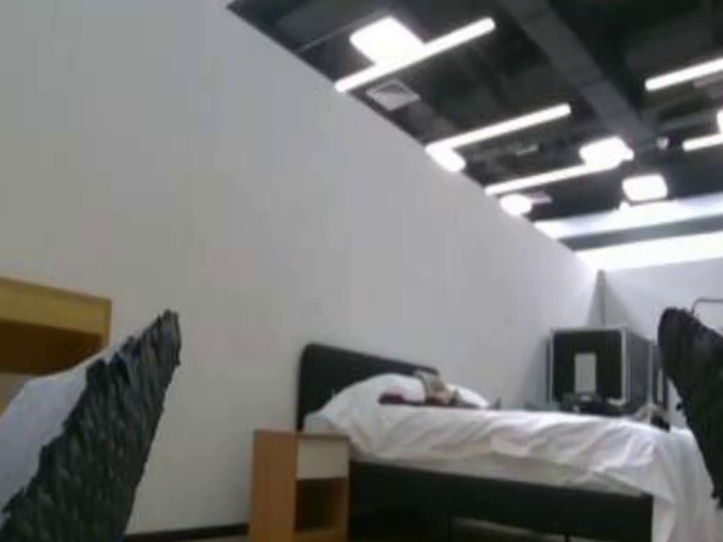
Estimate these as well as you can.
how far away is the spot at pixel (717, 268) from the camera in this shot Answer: 635 centimeters
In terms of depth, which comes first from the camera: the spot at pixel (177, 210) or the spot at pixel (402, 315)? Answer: the spot at pixel (177, 210)
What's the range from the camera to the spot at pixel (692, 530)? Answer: 214 centimeters
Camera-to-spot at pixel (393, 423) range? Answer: 293 centimeters
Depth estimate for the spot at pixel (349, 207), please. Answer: 385 centimeters
